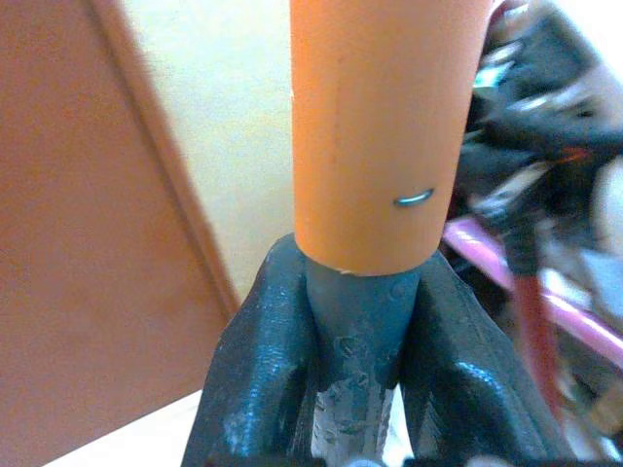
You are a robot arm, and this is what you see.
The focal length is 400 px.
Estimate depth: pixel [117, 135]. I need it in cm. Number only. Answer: 63.4
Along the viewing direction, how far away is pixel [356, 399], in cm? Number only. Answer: 7.9
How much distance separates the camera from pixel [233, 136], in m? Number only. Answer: 0.712
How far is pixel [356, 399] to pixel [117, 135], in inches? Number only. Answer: 26.4
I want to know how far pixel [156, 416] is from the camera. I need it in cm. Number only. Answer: 90.2
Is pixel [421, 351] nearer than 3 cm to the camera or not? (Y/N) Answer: N
